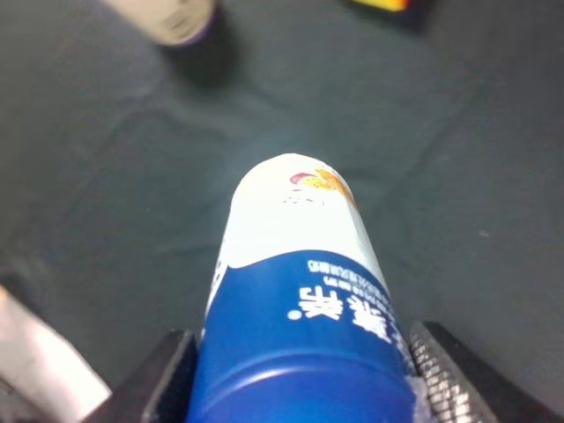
Operator: How far into the scene is the spot at pixel column 551, row 376, counting from the camera?
Robot: 361 millimetres
Operator: How far into the scene is the spot at pixel column 104, row 241, counting from the camera?
Robot: 434 millimetres
Operator: How far into the scene is the spot at pixel column 381, row 15, counting from the camera?
Robot: 411 millimetres
Operator: How far into the scene is the spot at pixel column 92, row 23, counting from the camera?
Robot: 423 millimetres
Operator: How far into the scene is the spot at pixel column 6, row 20, counting from the camera?
Robot: 440 millimetres
